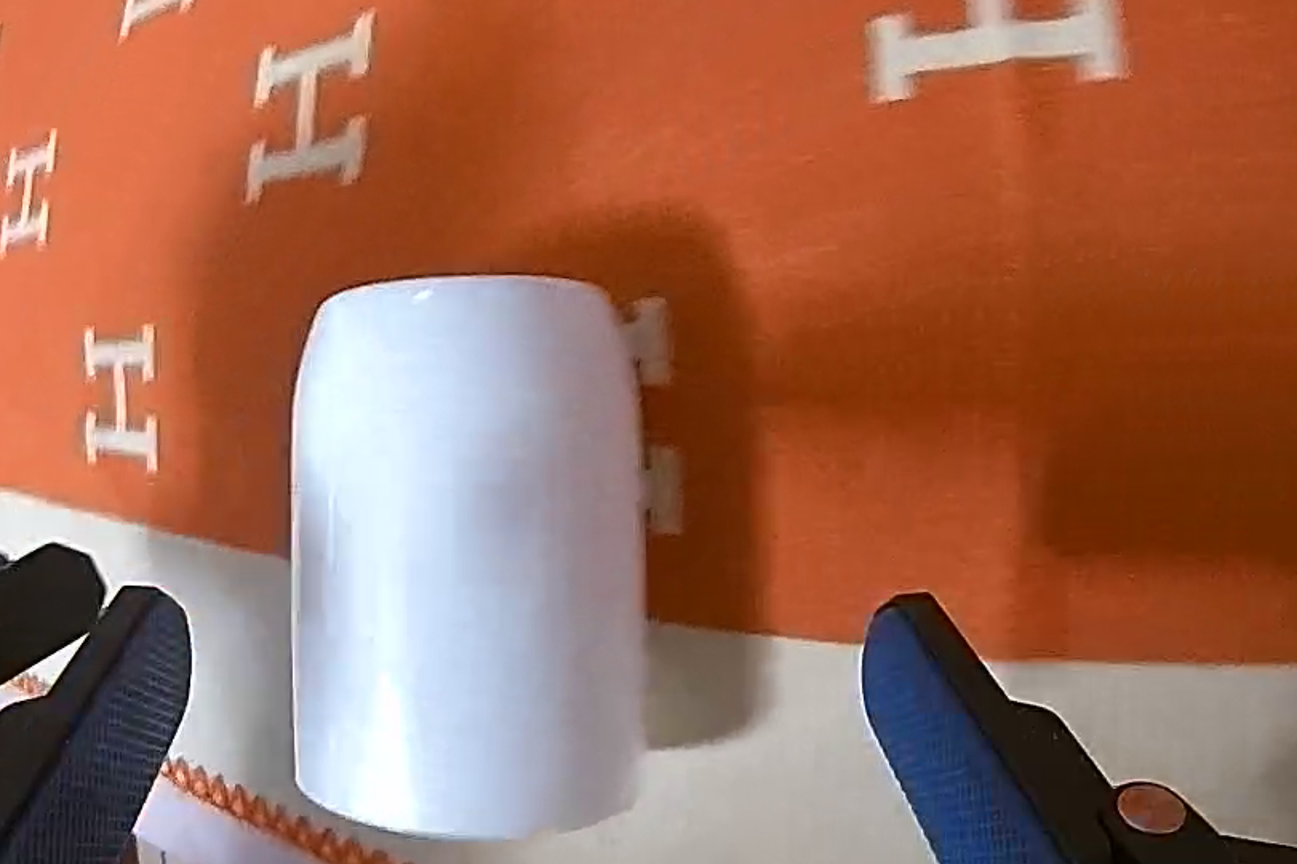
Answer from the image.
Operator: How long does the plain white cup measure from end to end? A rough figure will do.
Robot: 9 centimetres.
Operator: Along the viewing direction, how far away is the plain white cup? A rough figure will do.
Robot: 15 centimetres.
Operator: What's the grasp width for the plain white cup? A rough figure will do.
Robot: 6 centimetres.
